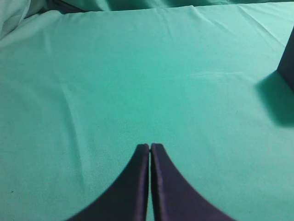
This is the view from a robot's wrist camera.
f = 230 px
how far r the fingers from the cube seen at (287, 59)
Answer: 0.334 m
